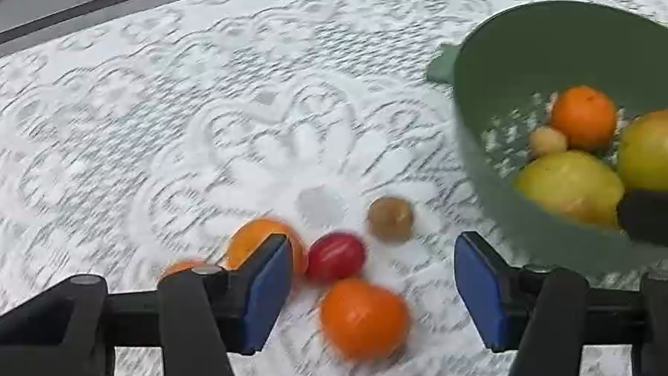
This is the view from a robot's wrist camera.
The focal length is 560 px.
### If this photo were printed on thin paper, held up to a light and viewed from the back, on which side would the green bowl seen at (537, 50) be: right or left?
Left.

### Which half of the photo, right or left, would you crop off to keep the part of the green bowl seen at (537, 50)?
Left.

